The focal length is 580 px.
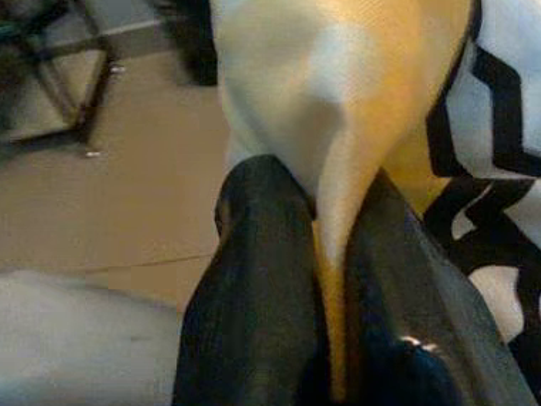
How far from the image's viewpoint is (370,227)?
0.221 feet

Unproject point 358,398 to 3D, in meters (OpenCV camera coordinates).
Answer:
(0.010, 0.021, 0.065)

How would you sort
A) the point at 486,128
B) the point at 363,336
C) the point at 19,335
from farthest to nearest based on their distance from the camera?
1. the point at 19,335
2. the point at 486,128
3. the point at 363,336

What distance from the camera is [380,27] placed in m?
0.075

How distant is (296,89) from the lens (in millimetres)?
76

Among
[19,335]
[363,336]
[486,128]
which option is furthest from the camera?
[19,335]

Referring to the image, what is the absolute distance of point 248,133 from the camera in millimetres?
85

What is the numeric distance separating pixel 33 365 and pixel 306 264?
32.0 cm

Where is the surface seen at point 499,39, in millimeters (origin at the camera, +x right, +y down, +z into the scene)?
(40, -28, 97)

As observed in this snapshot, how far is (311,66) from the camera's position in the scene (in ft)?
0.242

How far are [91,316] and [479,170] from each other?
311 millimetres

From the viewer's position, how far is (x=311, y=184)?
7.5 centimetres

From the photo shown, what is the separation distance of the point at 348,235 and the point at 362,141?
0.012 metres

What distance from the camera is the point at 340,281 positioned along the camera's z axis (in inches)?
2.68

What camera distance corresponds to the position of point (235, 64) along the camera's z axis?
0.269 feet

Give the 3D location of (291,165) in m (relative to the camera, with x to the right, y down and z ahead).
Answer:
(0.003, -0.005, 0.078)

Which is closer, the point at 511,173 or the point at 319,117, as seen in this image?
the point at 319,117

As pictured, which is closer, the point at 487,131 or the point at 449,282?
the point at 449,282

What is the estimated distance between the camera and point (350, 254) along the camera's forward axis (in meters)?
0.067

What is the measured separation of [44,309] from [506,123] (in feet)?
1.056

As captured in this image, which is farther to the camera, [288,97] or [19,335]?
[19,335]

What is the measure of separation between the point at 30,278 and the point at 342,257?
34.5cm
